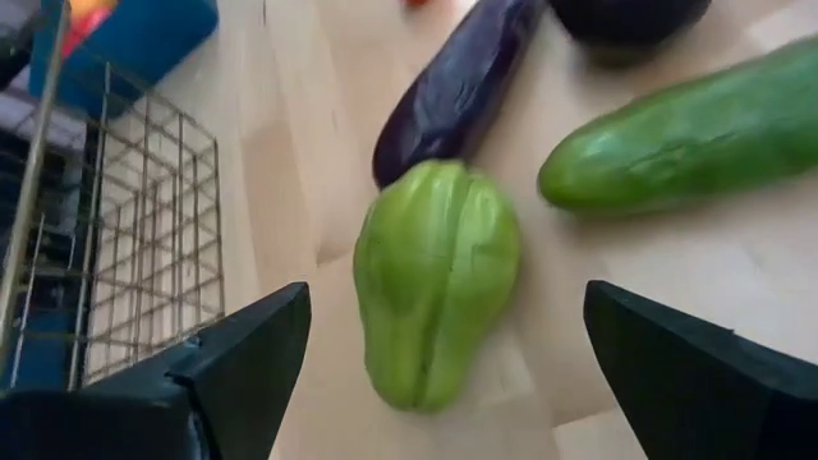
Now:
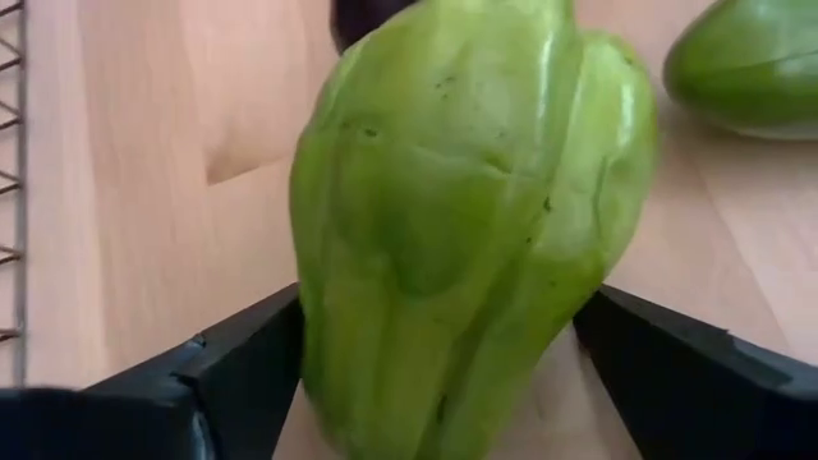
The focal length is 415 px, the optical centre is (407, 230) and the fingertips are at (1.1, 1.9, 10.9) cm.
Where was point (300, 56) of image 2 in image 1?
[361, 184]
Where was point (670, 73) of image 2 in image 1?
[541, 188]
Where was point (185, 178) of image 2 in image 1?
[305, 264]
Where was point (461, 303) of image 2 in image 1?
[417, 314]
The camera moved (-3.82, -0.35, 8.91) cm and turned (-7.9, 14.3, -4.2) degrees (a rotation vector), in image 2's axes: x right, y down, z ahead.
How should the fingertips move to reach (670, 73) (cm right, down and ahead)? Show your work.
In image 1: (541, 188)
Lens distortion: small
With the camera's turn undone = (541, 188) rotated by (7.9, -14.3, 4.2) degrees = (439, 138)
Shift in x = 439 - 670 = -231 px
Pixels from centre = 439 - 407 = 32 px
Depth = (focal length × move right - pixels from centre × move ahead) / shift = (415 × (-3.82) - 32 × 8.91) / (-231) = (-1585.3 - 285.12) / (-231) = -1870.42 / (-231) = 8.1 cm
Right of the camera = (x - centre x) × depth / focal length = (670 - 407) × 8.1 / 415 = 5.1 cm
Down from the camera = (y - centre y) × depth / focal length = (73 - 230) × 8.1 / 415 = -3.1 cm
From the fingertips = (right, down, depth) - fingertips = (5.1, -3.1, 8.1) - (1.1, 1.9, 10.9) = (4.0, -5.0, -2.8) cm
Would closing now pinch that exact spot? no
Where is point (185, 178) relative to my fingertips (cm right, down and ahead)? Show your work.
In image 1: (305, 264)
Lens distortion: small, but the parallax is too slight for a reliable depth
Estimated depth ≈ 14.3 cm
Right of the camera = (x - centre x) × depth / focal length = (185 - 407) × 14.3 / 415 = -7.6 cm
Down from the camera = (y - centre y) × depth / focal length = (178 - 230) × 14.3 / 415 = -1.8 cm
From the fingertips = (right, down, depth) - fingertips = (-7.6, -1.8, 14.3) - (1.1, 1.9, 10.9) = (-8.7, -3.7, 3.4) cm
Would closing now pinch that exact spot? no
